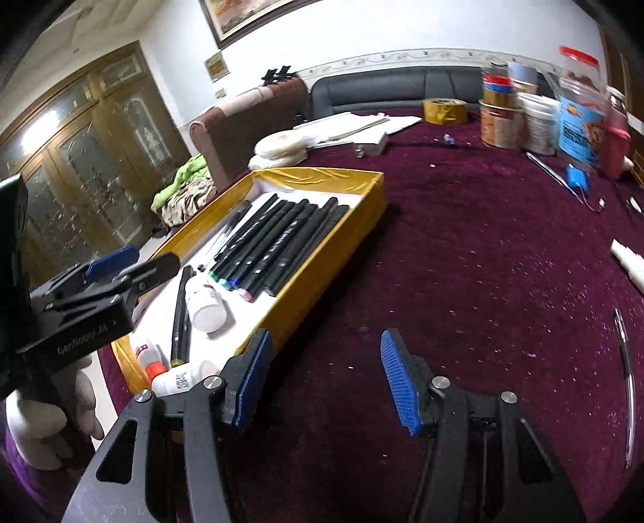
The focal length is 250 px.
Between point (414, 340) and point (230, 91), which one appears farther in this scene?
point (230, 91)

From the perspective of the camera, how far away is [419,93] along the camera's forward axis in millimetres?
1055

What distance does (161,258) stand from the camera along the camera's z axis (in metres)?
0.134

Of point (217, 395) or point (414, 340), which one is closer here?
point (217, 395)

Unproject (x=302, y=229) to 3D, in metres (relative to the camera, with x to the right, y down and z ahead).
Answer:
(-0.022, -0.045, 0.260)

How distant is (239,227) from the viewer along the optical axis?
1.076 ft

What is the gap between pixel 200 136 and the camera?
1.080 metres

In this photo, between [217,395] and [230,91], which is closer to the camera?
[217,395]

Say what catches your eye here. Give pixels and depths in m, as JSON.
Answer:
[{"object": "maroon tablecloth", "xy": [463, 282], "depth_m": 0.180}]

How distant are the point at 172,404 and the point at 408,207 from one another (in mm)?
274

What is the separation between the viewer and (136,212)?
219.6 cm

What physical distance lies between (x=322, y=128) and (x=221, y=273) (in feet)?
1.479

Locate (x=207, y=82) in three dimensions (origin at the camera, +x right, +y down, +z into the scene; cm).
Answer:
(-120.6, -196.7, 178.1)

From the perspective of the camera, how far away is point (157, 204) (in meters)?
1.840

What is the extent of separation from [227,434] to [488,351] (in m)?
0.163

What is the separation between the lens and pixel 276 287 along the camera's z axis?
220 millimetres

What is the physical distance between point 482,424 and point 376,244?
0.195m

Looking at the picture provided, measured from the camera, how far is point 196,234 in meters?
0.316
